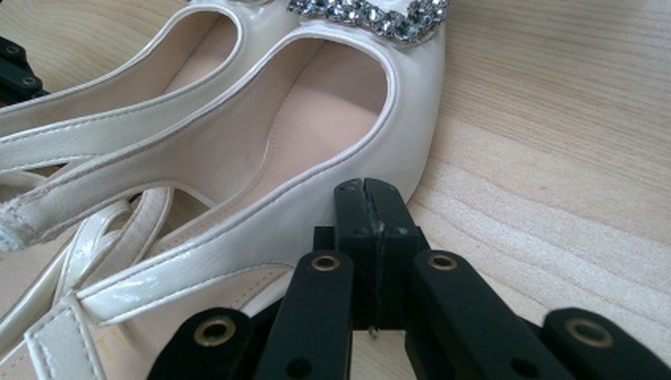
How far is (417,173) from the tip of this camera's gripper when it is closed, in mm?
33

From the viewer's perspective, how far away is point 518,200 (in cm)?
12.2

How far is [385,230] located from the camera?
0.078 m

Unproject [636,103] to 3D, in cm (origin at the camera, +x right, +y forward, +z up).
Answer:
(10.5, 11.9, 3.0)

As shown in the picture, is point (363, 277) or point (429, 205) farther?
point (429, 205)

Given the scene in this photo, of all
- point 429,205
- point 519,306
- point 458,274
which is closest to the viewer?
point 458,274

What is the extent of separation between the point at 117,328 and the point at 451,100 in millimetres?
190

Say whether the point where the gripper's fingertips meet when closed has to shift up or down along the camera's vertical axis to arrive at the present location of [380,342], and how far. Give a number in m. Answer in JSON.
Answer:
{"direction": "down", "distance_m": 0.048}

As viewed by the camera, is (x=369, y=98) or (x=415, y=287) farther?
(x=369, y=98)

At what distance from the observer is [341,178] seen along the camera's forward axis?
103mm

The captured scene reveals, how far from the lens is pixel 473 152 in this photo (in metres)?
0.134

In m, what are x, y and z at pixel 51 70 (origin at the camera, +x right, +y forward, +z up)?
(-0.237, 0.286, 0.100)

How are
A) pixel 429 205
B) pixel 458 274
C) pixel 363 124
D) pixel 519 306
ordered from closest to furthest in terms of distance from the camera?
pixel 458 274 < pixel 519 306 < pixel 429 205 < pixel 363 124

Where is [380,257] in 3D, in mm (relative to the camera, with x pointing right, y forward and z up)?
(10, 77, -15)

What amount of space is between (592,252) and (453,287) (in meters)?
0.076

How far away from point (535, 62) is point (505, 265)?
0.082m

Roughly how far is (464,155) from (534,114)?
0.030 m

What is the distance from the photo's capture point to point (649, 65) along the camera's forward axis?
0.122 m

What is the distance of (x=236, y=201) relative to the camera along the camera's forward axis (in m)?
0.165

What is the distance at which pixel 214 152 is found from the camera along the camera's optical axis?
0.146 metres

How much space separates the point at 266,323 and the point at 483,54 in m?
0.140

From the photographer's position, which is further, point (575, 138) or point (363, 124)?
point (363, 124)

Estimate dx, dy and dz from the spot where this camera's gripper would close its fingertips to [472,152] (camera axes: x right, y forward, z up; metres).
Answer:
(0.045, 0.022, 0.021)

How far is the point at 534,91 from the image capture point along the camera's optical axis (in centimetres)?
13.4

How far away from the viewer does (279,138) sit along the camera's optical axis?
0.170 m

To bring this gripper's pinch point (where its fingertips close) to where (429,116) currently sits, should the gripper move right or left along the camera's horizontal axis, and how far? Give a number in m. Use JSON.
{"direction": "right", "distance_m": 0.025}

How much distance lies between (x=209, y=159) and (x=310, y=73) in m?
0.069
